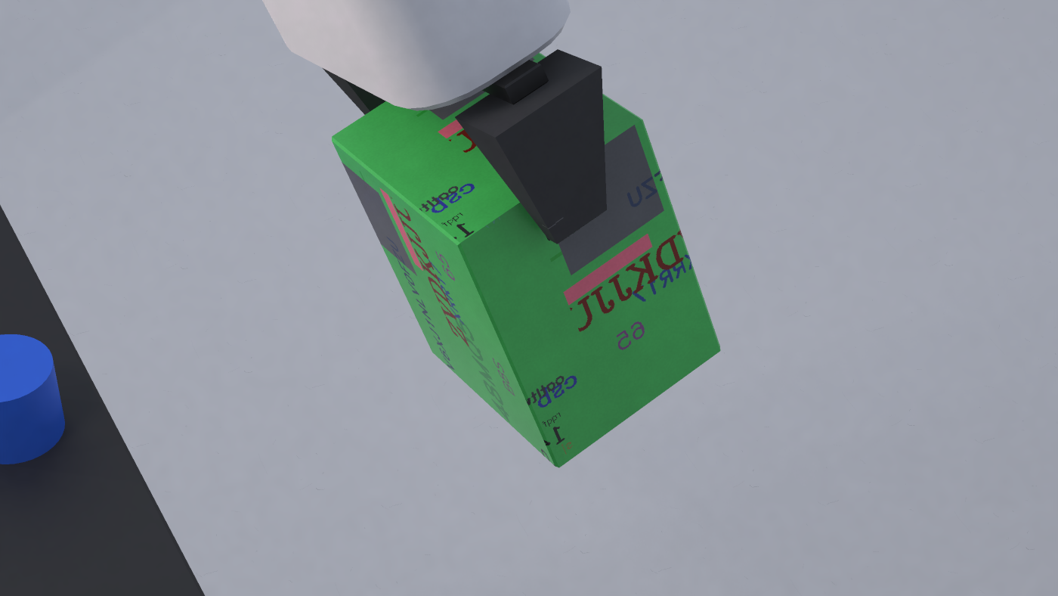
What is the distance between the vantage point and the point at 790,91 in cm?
286.2

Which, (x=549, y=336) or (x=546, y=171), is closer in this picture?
(x=546, y=171)

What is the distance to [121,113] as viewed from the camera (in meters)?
2.800

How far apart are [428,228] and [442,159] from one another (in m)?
0.024

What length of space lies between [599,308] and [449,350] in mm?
72

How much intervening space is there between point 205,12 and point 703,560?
1.302 m

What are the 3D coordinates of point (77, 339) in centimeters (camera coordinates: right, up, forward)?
(-55.8, -5.1, 243.2)

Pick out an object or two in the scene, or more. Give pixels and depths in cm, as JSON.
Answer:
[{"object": "box", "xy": [529, 292], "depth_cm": 56.8}]

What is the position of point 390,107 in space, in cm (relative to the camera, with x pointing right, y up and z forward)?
(-4.3, 5.8, 60.5)

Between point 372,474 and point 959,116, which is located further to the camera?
point 959,116

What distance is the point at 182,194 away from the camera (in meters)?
2.657

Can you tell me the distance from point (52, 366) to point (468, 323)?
1.311 ft

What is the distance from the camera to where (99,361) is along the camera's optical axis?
2.401m

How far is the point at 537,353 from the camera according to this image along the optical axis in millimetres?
580

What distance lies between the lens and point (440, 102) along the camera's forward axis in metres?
0.523

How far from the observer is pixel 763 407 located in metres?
2.355

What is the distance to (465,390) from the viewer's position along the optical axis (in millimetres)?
2370

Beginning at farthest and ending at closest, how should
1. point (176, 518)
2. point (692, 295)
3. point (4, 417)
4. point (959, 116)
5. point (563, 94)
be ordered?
point (959, 116) > point (176, 518) > point (4, 417) > point (692, 295) > point (563, 94)
